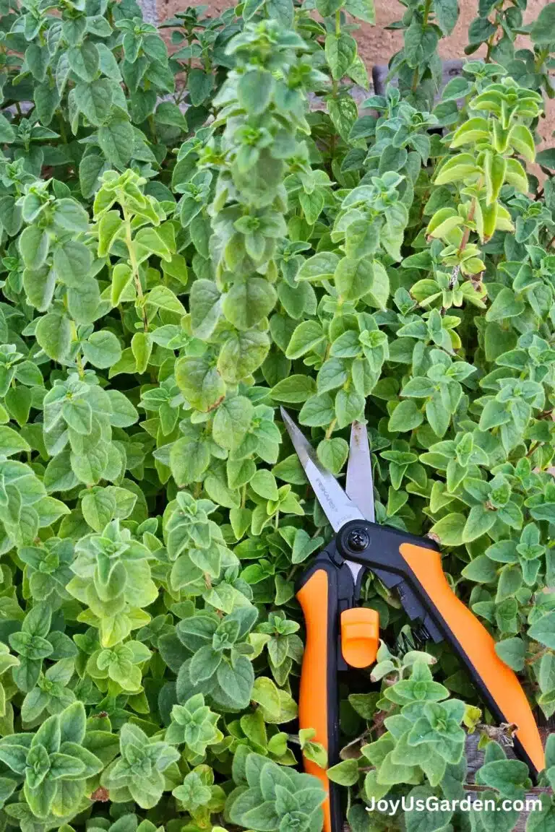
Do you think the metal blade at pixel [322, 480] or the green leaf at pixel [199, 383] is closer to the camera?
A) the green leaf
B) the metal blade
A) the green leaf

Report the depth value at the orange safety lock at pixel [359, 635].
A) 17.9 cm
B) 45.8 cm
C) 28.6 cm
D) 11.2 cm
B) 45.8 cm

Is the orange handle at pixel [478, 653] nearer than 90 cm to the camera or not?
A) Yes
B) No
A) Yes

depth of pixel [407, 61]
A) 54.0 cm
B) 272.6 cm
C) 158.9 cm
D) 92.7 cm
A) 54.0 cm

